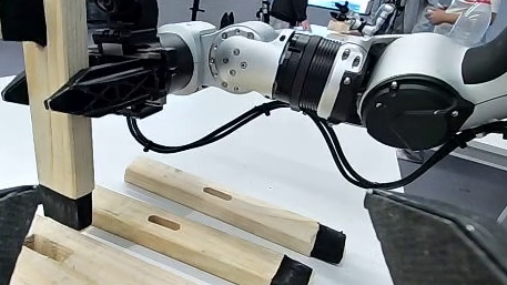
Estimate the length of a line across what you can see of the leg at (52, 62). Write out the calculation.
Actual size: about 4.2 cm
Opposite edges: (25, 64), (88, 61)
Size in pixels = sqrt((88 - 25)^2 + (64 - 61)^2) = 63 px
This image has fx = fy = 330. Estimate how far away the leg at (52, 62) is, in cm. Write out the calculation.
Depth = focal length * actual size / size in pixels = 330 * 4.2 / 63 = 22.0 cm
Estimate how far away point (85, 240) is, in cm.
25.1
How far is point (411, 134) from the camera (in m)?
0.249
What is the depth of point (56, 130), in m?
0.238
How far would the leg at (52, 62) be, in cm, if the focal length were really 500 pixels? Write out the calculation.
Depth = focal length * actual size / size in pixels = 500 * 4.2 / 63 = 33.3 cm
